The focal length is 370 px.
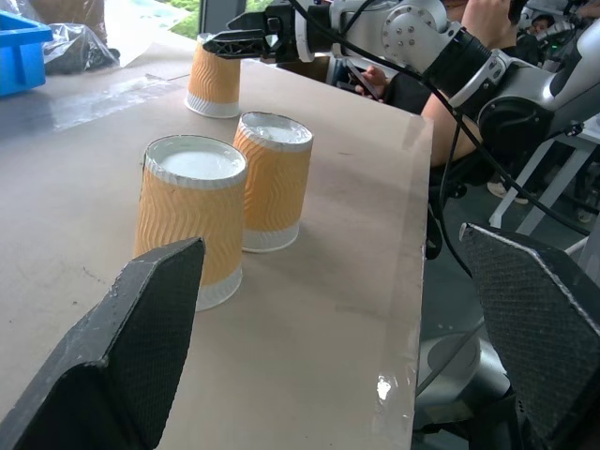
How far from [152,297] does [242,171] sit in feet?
0.50

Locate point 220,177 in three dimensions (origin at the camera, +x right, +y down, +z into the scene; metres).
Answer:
(-0.043, -0.027, 0.204)

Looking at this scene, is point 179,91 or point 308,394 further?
point 179,91

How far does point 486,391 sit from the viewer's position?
353 millimetres

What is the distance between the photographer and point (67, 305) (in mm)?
203

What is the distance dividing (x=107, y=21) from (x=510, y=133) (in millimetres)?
621

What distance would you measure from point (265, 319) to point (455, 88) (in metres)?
0.29

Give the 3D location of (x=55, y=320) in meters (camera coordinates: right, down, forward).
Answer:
(-0.129, 0.049, 0.195)

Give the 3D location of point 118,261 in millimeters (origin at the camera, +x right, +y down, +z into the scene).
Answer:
(-116, 22, 237)

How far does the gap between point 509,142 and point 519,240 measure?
1.113 feet

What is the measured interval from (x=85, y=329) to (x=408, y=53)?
14.59 inches

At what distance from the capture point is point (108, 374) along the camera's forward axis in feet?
0.19

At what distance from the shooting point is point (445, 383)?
372 mm

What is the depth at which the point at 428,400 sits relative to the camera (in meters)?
0.38

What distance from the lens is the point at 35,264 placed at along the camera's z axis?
221 millimetres

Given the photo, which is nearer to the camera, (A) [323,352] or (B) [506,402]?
(A) [323,352]

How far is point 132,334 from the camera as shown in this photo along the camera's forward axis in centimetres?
6.3

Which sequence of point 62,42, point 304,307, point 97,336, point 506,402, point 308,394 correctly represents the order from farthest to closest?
point 62,42, point 506,402, point 304,307, point 308,394, point 97,336

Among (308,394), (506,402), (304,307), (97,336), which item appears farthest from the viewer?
(506,402)

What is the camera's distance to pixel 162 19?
648mm

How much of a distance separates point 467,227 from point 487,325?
2.5cm

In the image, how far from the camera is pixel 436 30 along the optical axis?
1.098ft

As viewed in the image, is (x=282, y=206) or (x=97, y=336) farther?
(x=282, y=206)
